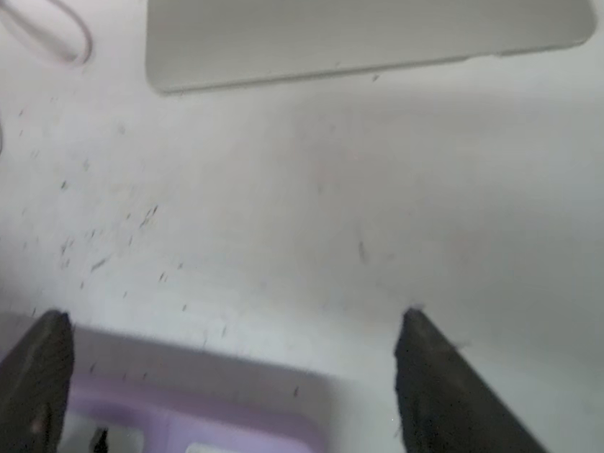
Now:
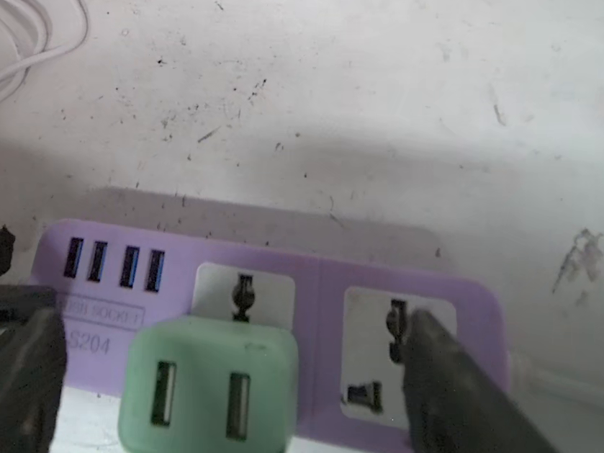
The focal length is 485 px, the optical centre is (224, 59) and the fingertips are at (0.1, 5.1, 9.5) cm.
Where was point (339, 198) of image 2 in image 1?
[212, 332]
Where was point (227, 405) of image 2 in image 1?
out of view
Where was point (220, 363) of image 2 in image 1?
out of view
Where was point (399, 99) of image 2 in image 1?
[274, 231]
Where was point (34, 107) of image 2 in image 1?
out of view
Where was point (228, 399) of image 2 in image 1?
out of view
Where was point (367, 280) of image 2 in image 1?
[208, 437]
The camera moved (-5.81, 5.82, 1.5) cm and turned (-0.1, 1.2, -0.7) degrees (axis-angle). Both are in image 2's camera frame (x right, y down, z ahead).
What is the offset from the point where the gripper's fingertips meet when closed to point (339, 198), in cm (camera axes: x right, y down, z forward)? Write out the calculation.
In image 1: (212, 332)
Lens distortion: small
With the camera's turn undone = (212, 332) rotated by (0.1, -1.2, 0.7) degrees = (199, 331)
Shift in x = 199 − 339 = -140 px
Pixels from centre = 199 − 224 = -25 px
Depth = (focal length × move right − pixels from centre × move ahead) ÷ shift = (485 × (-5.81) − (-25) × 1.5) ÷ (-140) = (-2817.85 − (-37.5)) ÷ (-140) = -2780.35 ÷ (-140) = 19.9 cm
Right of the camera ≈ 4.7 cm
Down from the camera ≈ 5.3 cm
Offset = (right, down, depth) − fingertips = (4.7, 5.3, 19.9) − (0.1, 5.1, 9.5) = (4.6, 0.2, 10.4) cm
Between the fingers? no
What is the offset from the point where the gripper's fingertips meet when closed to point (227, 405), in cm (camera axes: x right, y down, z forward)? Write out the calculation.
In image 1: out of view, so can't triangulate
Depth ≈ 11.7 cm
Right of the camera ≈ 0.1 cm
Down from the camera ≈ 7.8 cm
Offset = (right, down, depth) − fingertips = (0.1, 7.8, 11.7) − (0.1, 5.1, 9.5) = (0.0, 2.7, 2.2) cm
Between the fingers? no
